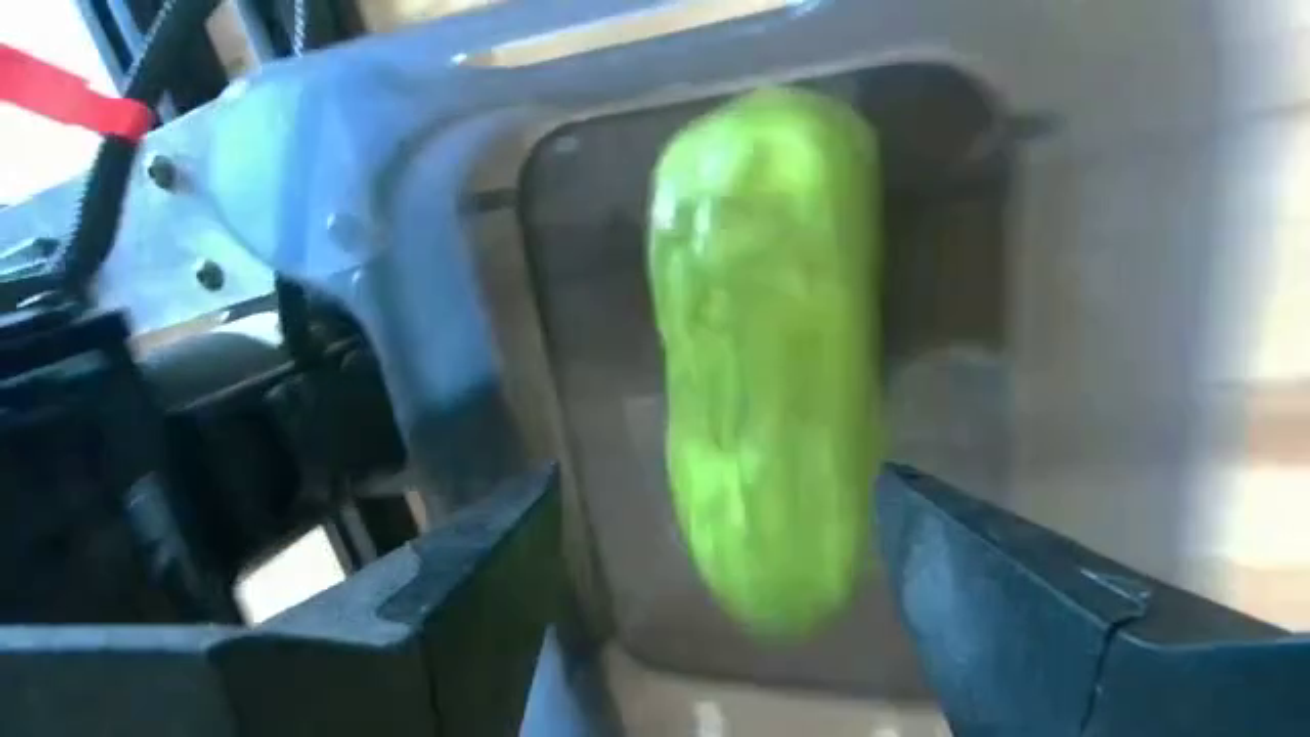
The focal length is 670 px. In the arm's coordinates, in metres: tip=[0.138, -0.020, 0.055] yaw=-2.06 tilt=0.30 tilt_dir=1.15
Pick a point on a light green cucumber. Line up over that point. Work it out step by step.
Light green cucumber: pixel (768, 349)
Going straight down, the gripper lands at: (746, 432)
Error right in the picture: about 0.004 m
Error up in the picture: about 0.017 m
Picture right, in the arm's axes = (cos(yaw), sin(yaw)) = (cos(-2.06), sin(-2.06)) = (-0.470, -0.883)
Picture up, in the arm's axes = (-sin(yaw), cos(yaw)) = (0.883, -0.470)
Move = error right * picture right + error up * picture up = 0.004 * (-0.470, -0.883) + 0.017 * (0.883, -0.470) = (0.013, -0.012) m
New position = tip + move = (0.138, -0.020) + (0.013, -0.012) = (0.151, -0.032) m
Length of the move = sqrt(0.013^2 + (-0.012)^2) = 0.018 m
Lined up before moving (within 0.02 m)? 0.018 < 0.02, so yes
